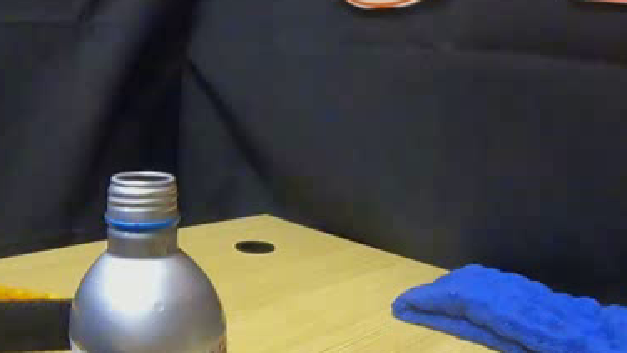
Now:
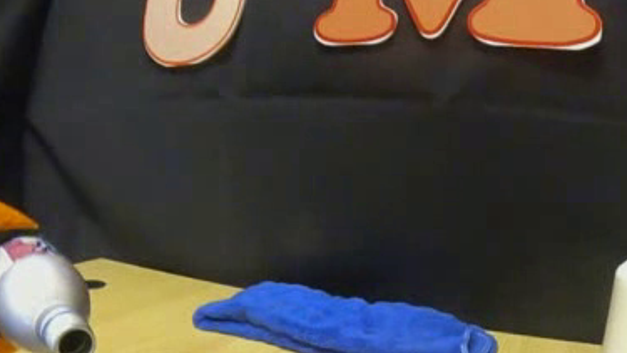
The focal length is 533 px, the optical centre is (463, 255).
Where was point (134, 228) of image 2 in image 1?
[310, 186]
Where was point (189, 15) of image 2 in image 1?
out of view
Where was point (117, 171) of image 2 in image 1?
[295, 122]
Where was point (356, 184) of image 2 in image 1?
[609, 166]
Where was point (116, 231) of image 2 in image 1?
[286, 188]
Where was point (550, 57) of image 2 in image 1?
out of view
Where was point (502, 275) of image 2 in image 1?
out of view
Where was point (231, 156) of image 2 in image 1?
[447, 117]
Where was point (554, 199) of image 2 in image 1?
out of view
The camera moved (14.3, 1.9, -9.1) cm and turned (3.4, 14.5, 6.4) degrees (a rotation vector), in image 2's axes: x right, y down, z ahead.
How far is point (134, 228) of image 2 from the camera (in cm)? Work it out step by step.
Same point in image 1: (310, 186)
Lens distortion: too large to triangulate
Depth by eye: about 85.1 cm
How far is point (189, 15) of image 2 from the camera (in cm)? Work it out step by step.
Same point in image 1: out of view, so can't triangulate
Depth by eye: about 72.3 cm
